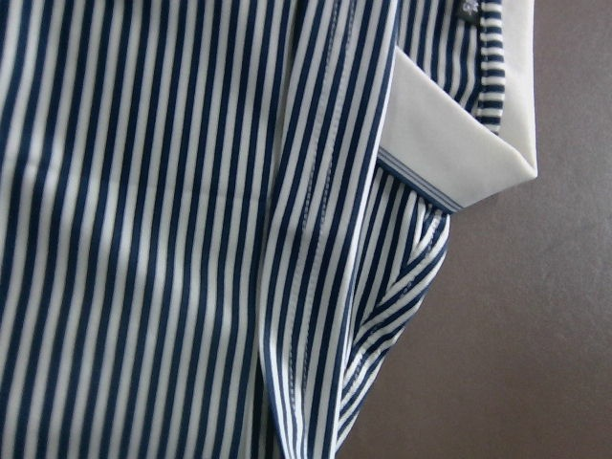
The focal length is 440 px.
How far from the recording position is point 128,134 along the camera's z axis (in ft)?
0.505

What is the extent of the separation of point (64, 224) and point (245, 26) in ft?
0.305

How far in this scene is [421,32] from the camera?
18.7cm

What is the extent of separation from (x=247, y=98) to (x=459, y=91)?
8.9cm

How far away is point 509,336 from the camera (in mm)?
207

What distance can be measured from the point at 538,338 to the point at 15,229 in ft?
0.733

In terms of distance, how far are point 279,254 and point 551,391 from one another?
0.510ft

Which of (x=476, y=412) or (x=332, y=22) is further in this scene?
(x=476, y=412)

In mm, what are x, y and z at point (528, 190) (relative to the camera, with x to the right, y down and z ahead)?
(105, -18, 210)

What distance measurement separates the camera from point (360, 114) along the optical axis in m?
0.166

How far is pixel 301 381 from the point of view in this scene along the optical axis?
0.169m

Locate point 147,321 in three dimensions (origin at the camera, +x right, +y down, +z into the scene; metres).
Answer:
(-0.056, 0.033, 0.154)

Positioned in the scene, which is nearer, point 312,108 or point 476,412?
point 312,108

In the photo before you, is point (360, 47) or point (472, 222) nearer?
point (360, 47)

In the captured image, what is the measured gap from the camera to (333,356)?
0.552 feet

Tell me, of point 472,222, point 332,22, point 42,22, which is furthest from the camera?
point 472,222

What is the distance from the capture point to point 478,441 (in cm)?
20.3

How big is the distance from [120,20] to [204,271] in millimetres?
91

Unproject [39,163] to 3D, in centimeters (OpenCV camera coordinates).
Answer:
(-8.7, -2.1, 14.4)

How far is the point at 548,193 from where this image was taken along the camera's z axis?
0.699 feet

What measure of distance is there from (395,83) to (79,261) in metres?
0.133

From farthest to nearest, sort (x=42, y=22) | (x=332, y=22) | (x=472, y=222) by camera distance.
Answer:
(x=472, y=222) → (x=332, y=22) → (x=42, y=22)

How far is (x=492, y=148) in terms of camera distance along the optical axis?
0.594 ft
